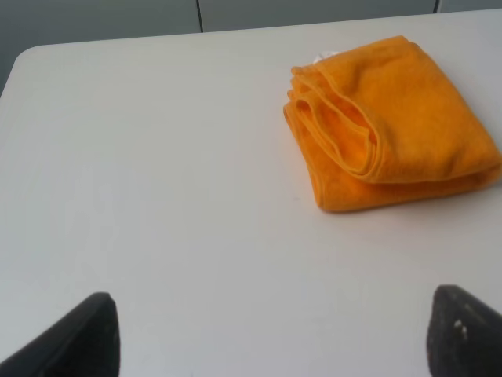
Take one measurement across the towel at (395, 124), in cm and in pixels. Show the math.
True size: about 16.6 cm
Edge pixels: (302, 154), (466, 103)
Size in the image = sqrt((466 - 302)^2 + (154 - 103)^2) = 172 px
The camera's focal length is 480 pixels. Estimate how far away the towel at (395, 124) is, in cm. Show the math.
Depth = focal length * true size / size in the image = 480 * 16.6 / 172 = 46.3 cm
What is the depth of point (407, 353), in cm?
37.6
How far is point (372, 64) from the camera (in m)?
0.51
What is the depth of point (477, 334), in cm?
9.1
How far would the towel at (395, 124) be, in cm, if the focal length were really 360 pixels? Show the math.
Depth = focal length * true size / size in the image = 360 * 16.6 / 172 = 34.7 cm
